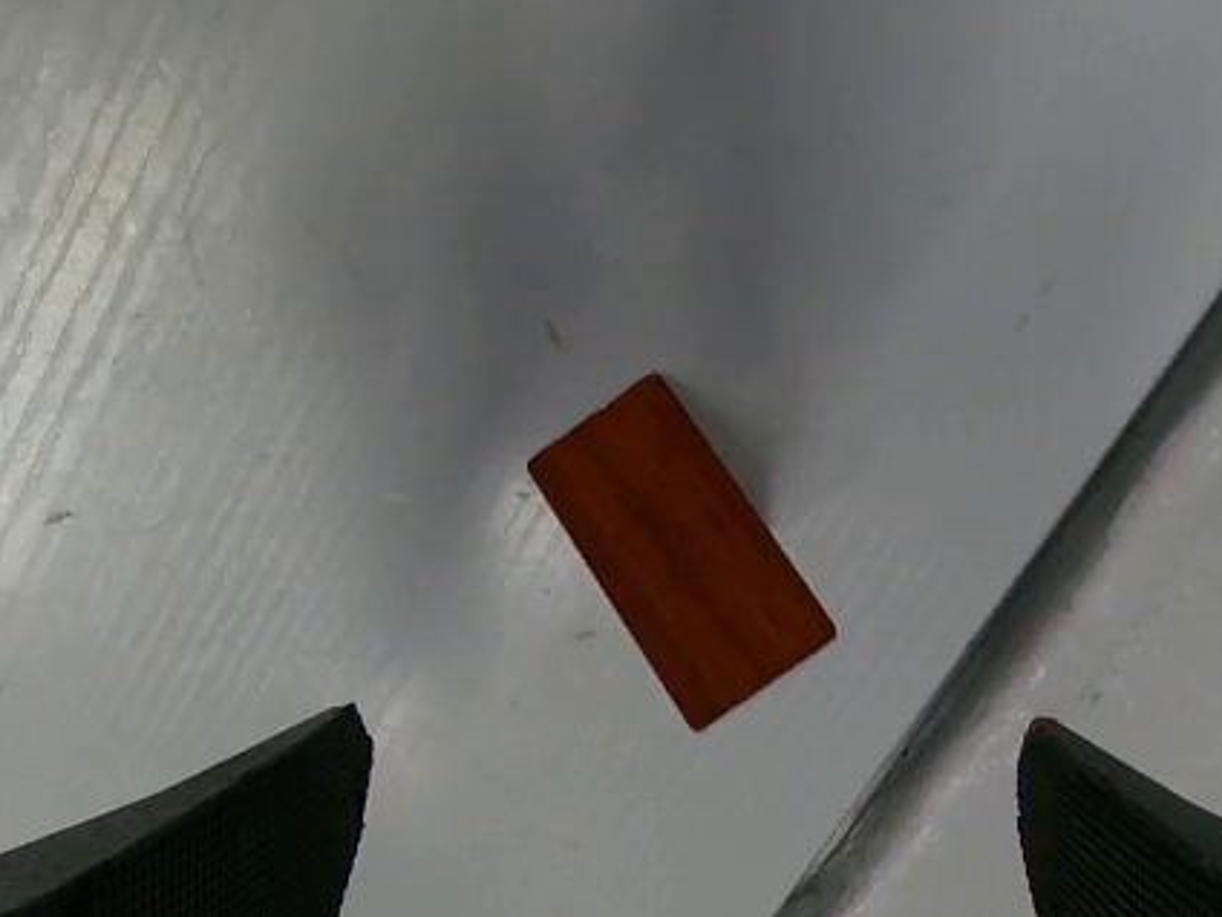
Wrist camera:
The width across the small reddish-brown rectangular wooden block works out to 3 cm.
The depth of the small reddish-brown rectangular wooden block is 19 cm.
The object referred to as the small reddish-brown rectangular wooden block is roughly 6 cm long.
